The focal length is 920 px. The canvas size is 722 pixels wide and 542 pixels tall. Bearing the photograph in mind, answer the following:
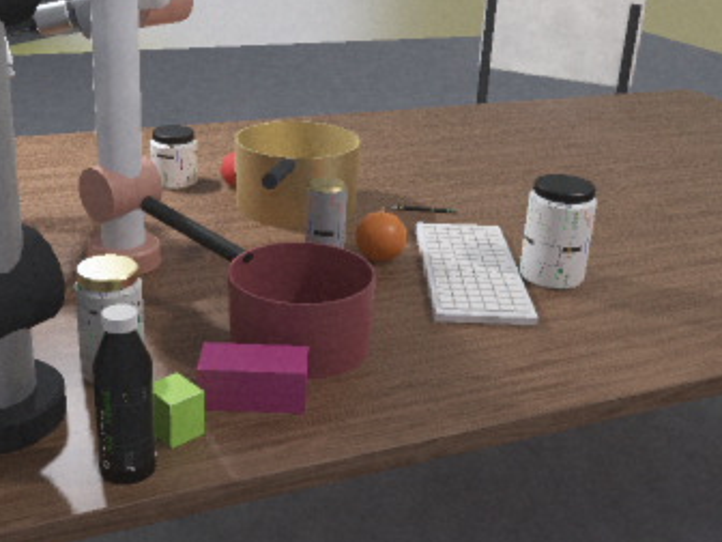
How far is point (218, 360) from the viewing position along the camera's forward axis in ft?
3.151

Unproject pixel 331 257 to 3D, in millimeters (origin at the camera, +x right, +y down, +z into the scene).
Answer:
(-36, -18, 1136)

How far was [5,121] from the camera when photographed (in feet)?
2.589

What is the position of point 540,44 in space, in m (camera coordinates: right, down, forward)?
(0.486, -0.617, 2.502)

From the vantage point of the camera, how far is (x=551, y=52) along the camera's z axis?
249.8cm

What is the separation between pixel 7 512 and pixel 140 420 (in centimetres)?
13.8

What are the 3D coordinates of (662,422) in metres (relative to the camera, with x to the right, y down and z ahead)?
(0.677, 0.338, 2.112)

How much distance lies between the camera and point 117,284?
0.943m

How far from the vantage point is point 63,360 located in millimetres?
1036

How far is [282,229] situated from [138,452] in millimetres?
629

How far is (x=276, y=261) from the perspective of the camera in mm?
1137

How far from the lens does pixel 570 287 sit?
1.270 metres

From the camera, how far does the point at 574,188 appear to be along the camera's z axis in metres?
1.235

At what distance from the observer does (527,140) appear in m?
1.917
